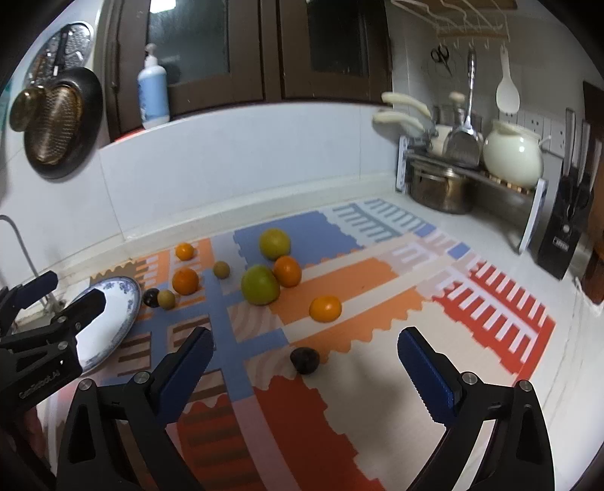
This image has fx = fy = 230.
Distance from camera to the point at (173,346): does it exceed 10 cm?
yes
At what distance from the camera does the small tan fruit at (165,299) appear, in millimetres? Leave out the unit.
269
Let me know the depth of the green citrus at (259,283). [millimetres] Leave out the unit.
263
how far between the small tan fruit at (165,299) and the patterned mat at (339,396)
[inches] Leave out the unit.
9.7
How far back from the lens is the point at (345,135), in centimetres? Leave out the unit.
49.3
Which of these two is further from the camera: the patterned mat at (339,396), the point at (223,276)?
point at (223,276)
